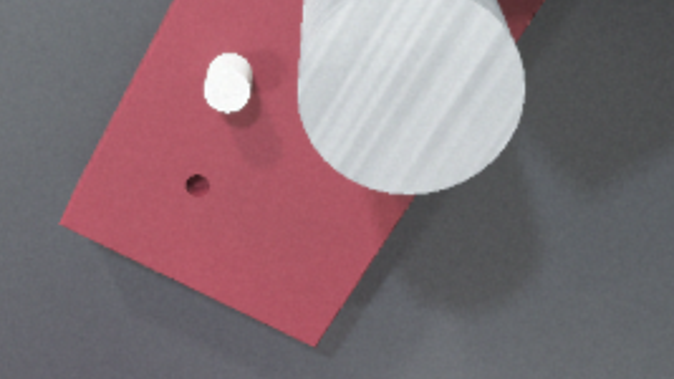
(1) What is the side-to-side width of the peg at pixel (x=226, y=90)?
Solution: Approx. 0.8 centimetres.
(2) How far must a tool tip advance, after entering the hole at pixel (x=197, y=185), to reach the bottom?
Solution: Approx. 0.4 centimetres.
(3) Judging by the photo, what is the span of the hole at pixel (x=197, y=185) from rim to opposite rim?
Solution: Approx. 0.5 centimetres.
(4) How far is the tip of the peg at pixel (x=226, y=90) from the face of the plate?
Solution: Approx. 0.8 centimetres.
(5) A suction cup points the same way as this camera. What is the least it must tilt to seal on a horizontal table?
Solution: Approx. 27 degrees.
